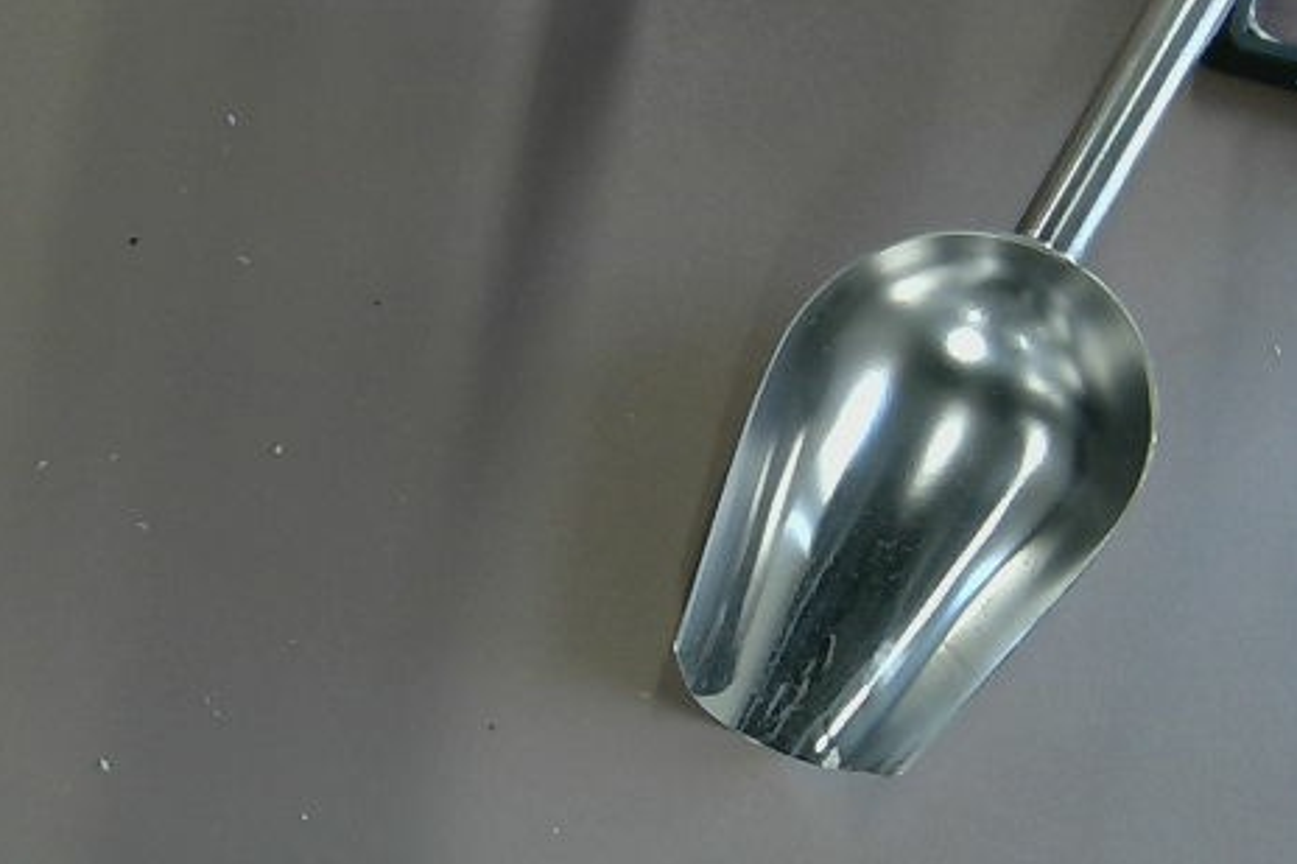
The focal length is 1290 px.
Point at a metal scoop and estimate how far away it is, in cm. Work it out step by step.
Location: (918, 515)
Edge pixels: (887, 247), (1155, 426)
Apparent span = sqrt((1155 - 887)^2 + (426 - 247)^2) = 322 px
Real span: about 7.9 cm
Distance = focal length * real span / apparent span = 1290 * 7.9 / 322 = 31.6 cm
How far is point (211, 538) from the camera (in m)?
0.357
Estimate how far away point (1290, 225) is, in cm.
36.3
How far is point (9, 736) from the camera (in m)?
0.356
